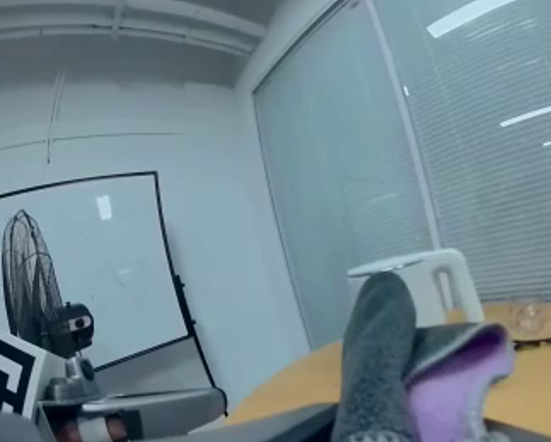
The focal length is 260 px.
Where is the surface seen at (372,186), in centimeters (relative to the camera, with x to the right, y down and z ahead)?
(42.0, -16.4, 111.0)

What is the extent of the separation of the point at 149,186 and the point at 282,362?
1.401 m

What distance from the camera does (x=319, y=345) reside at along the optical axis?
1553 mm

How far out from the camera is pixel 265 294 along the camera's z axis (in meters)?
1.849

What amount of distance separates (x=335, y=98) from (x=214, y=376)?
177.8cm

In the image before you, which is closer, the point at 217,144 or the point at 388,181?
the point at 388,181

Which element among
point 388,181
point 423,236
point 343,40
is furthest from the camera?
point 343,40

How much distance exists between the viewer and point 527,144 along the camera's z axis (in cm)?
54.7

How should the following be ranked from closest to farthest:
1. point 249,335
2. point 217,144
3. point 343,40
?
point 343,40 < point 249,335 < point 217,144

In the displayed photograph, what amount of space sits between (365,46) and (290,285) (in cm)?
144.3

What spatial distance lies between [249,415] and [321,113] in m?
1.370

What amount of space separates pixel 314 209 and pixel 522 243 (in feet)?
3.501

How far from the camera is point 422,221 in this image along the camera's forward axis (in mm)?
898

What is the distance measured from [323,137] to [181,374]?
5.111 feet

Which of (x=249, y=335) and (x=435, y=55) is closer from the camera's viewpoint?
(x=435, y=55)

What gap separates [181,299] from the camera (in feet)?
4.651

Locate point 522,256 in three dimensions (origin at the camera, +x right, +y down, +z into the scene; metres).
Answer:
(0.767, 0.083, 0.559)

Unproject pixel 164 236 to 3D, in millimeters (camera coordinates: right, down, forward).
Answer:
(-602, 69, 1479)

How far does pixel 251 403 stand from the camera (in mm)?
554

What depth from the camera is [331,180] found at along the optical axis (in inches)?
52.65

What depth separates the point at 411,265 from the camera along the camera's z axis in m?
0.308

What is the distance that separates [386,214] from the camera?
1.052 m

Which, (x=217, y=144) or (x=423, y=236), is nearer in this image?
(x=423, y=236)
